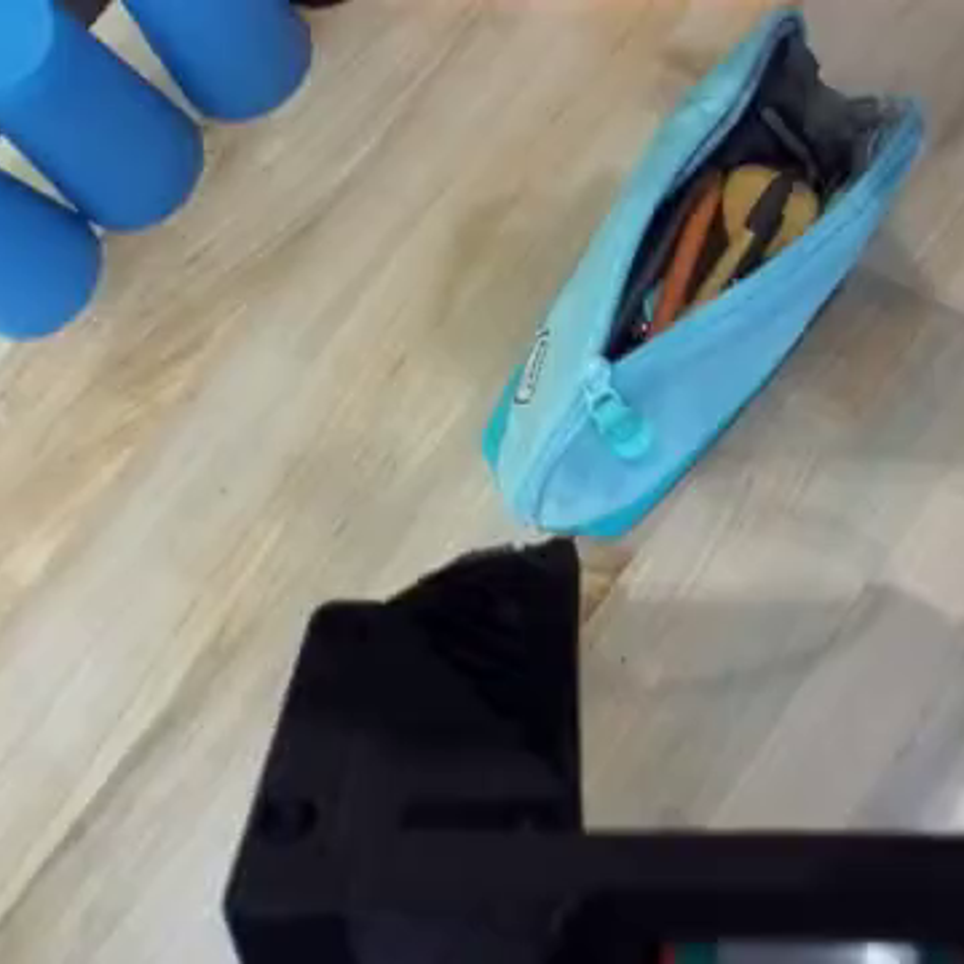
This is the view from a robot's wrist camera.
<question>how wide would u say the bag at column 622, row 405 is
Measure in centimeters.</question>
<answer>~9.5 centimeters</answer>
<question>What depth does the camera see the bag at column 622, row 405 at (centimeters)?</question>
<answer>~35.8 centimeters</answer>
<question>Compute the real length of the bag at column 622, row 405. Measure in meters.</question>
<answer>~0.235 meters</answer>
